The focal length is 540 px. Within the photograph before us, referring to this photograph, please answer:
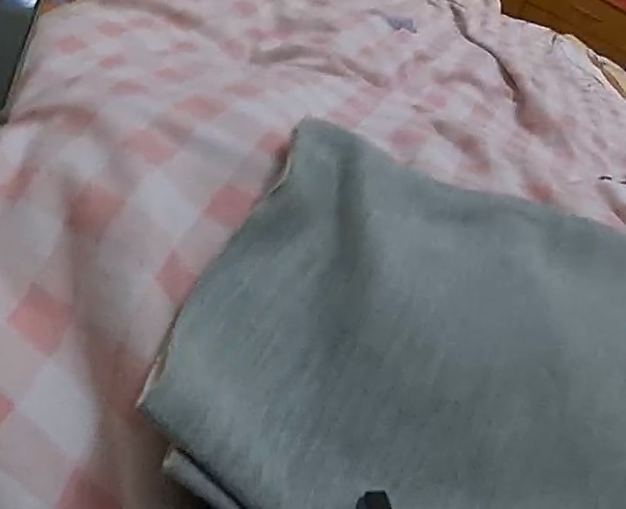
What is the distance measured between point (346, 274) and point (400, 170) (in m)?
0.056

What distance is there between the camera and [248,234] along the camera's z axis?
156 mm

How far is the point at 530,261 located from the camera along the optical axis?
0.177 meters

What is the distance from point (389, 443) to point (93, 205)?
10.8cm

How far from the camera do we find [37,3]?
0.269 m

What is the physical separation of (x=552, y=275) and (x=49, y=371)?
16.1 centimetres

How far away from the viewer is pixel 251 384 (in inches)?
4.95

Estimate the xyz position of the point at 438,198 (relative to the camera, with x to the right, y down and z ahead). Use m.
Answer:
(0.044, -0.021, 0.187)

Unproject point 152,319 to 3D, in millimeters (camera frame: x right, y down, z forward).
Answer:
(-41, 16, 131)

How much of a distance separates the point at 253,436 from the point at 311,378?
23 mm

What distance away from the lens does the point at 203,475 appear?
0.106 metres

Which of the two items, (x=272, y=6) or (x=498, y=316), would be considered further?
(x=272, y=6)

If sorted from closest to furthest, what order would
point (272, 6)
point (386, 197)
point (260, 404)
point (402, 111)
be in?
1. point (260, 404)
2. point (386, 197)
3. point (402, 111)
4. point (272, 6)

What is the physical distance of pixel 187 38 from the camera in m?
0.324

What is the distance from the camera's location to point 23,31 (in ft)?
0.802

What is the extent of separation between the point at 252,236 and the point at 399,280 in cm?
4.5

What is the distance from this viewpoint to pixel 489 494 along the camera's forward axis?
0.123m

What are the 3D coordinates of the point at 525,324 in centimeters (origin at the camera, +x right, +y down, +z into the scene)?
(6.7, 2.0, 15.8)

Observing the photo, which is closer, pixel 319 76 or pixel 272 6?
pixel 319 76

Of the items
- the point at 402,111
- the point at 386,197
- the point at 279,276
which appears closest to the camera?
the point at 279,276

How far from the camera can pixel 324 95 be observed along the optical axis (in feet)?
0.982

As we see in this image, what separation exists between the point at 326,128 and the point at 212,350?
9.8 cm

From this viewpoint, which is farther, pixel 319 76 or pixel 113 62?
pixel 319 76
